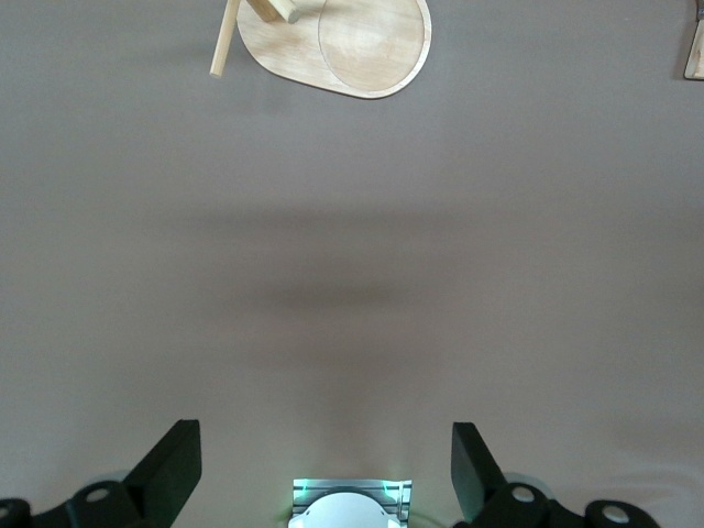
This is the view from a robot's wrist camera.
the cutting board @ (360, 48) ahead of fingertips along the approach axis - 34cm
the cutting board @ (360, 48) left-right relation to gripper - Right
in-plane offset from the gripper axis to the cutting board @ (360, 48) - Right 2cm; up 28cm
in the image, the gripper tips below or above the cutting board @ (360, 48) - Below
